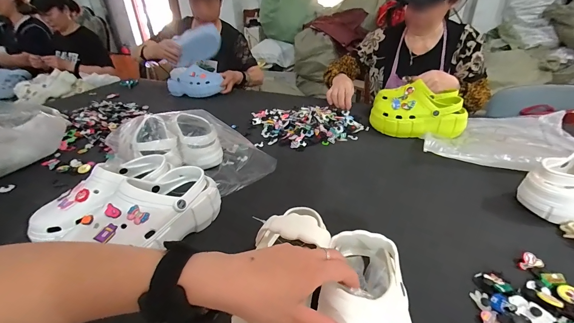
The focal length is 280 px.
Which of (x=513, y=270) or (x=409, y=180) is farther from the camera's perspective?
(x=409, y=180)

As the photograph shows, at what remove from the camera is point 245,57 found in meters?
1.45

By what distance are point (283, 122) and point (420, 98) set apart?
1.306 ft

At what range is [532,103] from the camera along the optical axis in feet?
3.99

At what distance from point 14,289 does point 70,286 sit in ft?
0.12

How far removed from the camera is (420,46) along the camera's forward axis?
3.396 ft

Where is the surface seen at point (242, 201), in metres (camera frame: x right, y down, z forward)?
(-0.096, 0.086, 0.610)

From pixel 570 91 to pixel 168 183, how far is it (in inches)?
60.93

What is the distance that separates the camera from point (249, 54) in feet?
4.78

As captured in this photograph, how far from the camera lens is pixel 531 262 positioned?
0.42 m

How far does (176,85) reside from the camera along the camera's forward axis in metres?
1.22

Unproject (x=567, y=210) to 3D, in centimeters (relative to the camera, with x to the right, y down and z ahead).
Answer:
(47.1, 8.2, 47.4)

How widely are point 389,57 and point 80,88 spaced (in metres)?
1.56

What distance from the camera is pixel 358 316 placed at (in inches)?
10.89

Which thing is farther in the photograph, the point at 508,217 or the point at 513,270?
the point at 508,217

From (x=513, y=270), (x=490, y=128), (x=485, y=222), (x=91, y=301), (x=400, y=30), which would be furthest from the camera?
(x=400, y=30)

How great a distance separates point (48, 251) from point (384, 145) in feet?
2.37

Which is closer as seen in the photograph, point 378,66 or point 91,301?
point 91,301

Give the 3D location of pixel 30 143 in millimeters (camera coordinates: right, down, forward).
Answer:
(-691, -49, 762)

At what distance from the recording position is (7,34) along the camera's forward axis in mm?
1925

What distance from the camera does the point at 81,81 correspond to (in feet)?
4.92

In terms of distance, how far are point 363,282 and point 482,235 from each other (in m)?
0.30

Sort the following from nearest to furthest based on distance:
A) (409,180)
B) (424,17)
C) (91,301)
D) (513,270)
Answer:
(91,301) < (513,270) < (409,180) < (424,17)
